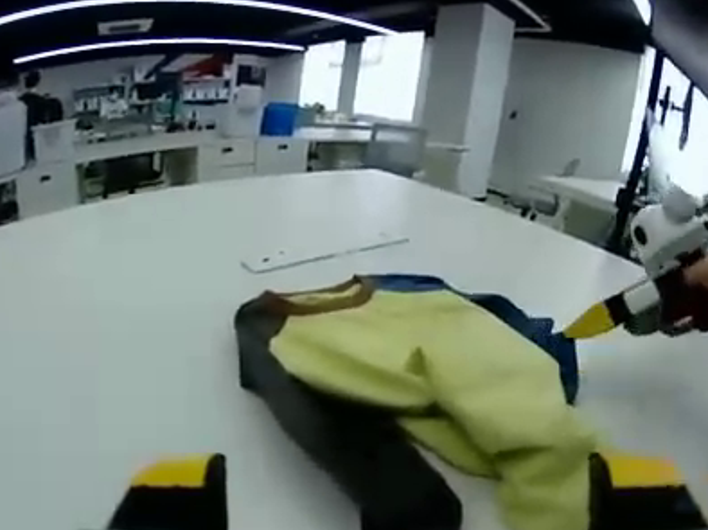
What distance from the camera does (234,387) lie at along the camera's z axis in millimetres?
295

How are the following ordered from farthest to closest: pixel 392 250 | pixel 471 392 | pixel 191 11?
1. pixel 191 11
2. pixel 392 250
3. pixel 471 392

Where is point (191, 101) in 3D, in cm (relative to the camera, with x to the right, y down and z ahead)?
(-281.7, -279.0, 560.7)

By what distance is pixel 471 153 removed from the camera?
4.499m

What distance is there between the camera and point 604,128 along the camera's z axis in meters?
4.004

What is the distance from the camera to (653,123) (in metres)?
0.730

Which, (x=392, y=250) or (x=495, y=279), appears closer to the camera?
(x=495, y=279)

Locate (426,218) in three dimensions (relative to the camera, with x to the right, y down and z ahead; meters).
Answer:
(0.158, -0.104, 0.817)

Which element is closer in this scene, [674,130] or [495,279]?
[495,279]

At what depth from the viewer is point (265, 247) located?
0.583m

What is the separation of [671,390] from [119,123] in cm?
442.9

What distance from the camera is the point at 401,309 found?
1.380 feet

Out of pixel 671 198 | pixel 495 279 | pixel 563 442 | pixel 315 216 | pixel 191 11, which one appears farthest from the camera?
pixel 191 11

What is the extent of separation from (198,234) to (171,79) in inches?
241.40

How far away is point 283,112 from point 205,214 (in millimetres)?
2150

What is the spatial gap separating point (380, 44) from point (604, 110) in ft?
12.849

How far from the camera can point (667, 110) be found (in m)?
1.358

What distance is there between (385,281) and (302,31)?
7442mm

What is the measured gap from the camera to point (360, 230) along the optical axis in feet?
2.265

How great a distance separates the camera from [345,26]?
19.541ft

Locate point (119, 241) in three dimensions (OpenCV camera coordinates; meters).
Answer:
(-0.414, -0.049, 0.574)

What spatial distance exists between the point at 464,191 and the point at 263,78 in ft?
11.216
